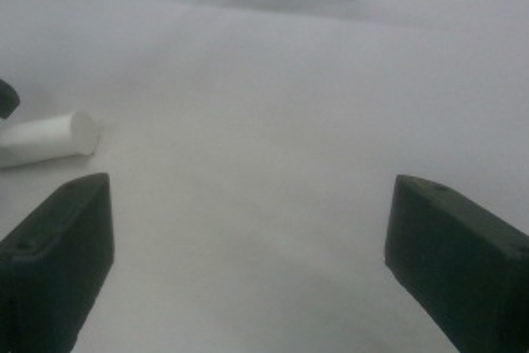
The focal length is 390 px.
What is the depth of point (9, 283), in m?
0.064
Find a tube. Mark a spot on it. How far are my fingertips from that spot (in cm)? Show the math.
Where the fingertips would meet: pixel (244, 199), depth ≈ 11.2 cm
Tube: pixel (42, 141), depth ≈ 22.9 cm
Ahead = object depth - fingertip depth = 22.9 - 11.2 = 11.7 cm
Right of the fingertips ≈ -10.9 cm
Down from the fingertips ≈ -2.6 cm
Distance = √(ahead² + right² + down²) = √(11.7² + (-10.9)² + (-2.6)²) = 16.2 cm
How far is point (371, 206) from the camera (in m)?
0.168
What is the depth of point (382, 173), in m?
0.176
